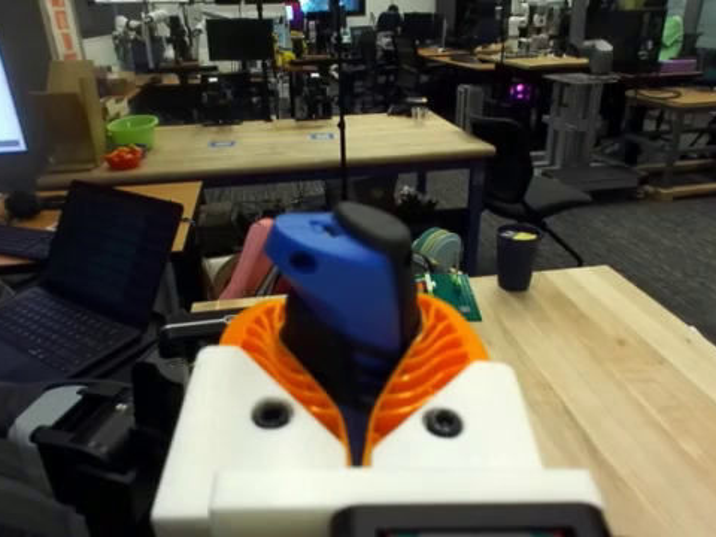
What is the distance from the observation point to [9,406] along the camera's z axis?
1.088 ft

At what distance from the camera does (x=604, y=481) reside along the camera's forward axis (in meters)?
0.559

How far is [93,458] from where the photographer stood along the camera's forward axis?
28.8 centimetres

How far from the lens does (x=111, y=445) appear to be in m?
0.291

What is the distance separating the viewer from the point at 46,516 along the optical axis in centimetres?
35.3

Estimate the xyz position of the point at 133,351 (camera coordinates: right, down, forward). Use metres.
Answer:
(-0.315, 0.116, 0.759)

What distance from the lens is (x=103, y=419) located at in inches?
12.20

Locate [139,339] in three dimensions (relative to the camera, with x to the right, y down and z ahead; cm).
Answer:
(-31.7, 10.3, 78.4)

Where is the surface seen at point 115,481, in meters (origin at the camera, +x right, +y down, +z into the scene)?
(-0.127, 0.112, 0.284)

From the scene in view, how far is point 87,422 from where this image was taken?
0.308m

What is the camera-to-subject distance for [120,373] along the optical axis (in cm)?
71.9

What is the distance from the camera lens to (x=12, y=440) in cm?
31.2
